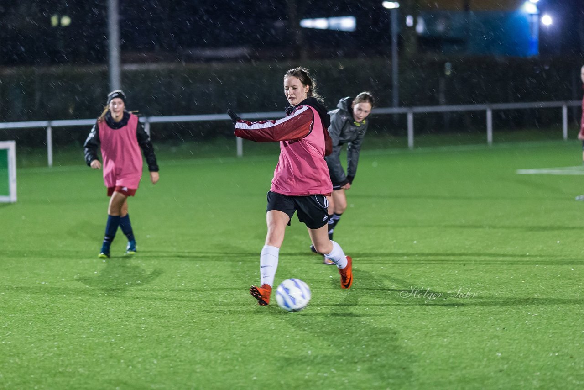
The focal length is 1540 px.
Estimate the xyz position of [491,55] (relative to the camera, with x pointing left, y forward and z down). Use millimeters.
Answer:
(-9078, 69875, -6360)

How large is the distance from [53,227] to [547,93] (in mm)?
49665

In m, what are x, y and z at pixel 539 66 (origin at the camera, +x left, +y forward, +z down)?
(-10.64, 65.94, -5.51)

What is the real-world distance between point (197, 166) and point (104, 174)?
2285 cm

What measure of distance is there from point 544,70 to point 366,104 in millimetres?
53544

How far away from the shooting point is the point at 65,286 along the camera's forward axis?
1280 cm

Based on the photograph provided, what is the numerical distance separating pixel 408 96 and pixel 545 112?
18.1 feet

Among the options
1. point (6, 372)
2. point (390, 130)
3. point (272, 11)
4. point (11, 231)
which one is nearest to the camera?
point (6, 372)

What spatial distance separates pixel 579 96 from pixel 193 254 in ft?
179

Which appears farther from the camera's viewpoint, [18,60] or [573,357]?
[18,60]

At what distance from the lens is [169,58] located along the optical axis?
67625 millimetres

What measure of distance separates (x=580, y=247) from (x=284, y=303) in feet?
18.6

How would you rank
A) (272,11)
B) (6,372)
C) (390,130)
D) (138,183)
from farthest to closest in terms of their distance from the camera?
(272,11) > (390,130) > (138,183) > (6,372)

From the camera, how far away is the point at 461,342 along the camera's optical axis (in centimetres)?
916

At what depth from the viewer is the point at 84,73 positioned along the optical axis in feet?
160

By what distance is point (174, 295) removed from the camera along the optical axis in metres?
12.1

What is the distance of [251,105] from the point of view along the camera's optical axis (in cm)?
5416

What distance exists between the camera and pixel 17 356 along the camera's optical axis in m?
8.91

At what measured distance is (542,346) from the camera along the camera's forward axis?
891 cm

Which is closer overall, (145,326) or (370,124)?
(145,326)

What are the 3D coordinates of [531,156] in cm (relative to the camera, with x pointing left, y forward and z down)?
(-617, 3953, -98)

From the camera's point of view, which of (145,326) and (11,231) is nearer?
(145,326)

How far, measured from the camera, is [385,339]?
934 centimetres
